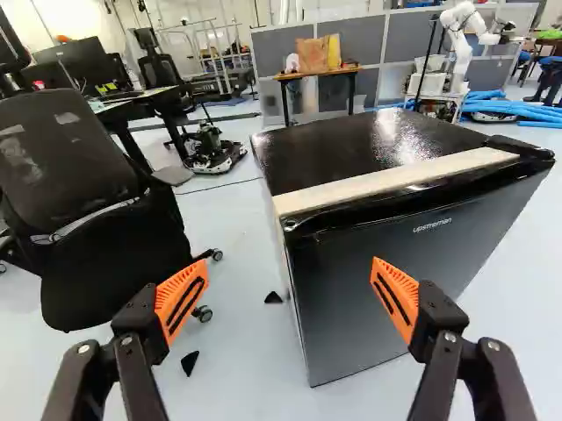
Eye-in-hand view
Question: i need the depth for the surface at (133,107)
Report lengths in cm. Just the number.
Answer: 155.5

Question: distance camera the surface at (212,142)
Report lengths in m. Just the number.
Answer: 2.166

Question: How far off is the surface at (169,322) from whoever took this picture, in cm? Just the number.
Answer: 12.5

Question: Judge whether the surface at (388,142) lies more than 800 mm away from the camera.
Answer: no

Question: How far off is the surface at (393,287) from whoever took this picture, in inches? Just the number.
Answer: 5.5

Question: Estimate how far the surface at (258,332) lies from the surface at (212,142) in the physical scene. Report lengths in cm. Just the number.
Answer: 192.4

